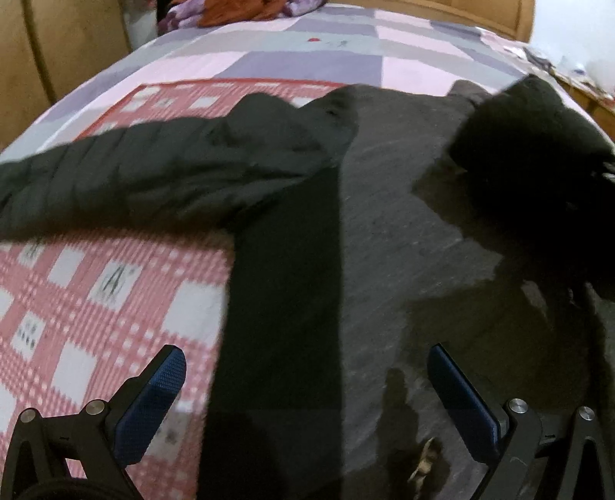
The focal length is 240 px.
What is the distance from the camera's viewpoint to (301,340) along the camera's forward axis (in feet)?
0.367

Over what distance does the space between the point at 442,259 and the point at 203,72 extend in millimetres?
481

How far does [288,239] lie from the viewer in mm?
140

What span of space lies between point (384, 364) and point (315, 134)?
0.158 meters

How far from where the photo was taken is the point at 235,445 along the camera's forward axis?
86 millimetres

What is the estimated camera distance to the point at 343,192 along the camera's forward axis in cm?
15.3

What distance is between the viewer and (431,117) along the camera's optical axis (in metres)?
0.195

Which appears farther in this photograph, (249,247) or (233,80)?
(233,80)

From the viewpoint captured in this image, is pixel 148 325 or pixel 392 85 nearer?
pixel 148 325

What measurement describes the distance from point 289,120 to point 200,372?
18.1 centimetres

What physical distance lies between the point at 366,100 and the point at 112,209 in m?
0.242

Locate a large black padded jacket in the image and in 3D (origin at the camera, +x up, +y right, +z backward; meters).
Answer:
(291, 238), at (0.009, -0.008, -0.139)

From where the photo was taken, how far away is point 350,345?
0.111 metres

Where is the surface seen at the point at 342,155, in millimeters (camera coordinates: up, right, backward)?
(70, 26, -166)

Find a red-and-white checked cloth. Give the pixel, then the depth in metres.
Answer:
[96,300], 0.131 metres

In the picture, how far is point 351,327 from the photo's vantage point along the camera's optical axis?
115 millimetres

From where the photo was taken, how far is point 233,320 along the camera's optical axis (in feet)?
0.416

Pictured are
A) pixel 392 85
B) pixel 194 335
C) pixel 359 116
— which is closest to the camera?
pixel 194 335

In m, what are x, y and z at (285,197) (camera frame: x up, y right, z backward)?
(0.035, -0.012, -0.149)
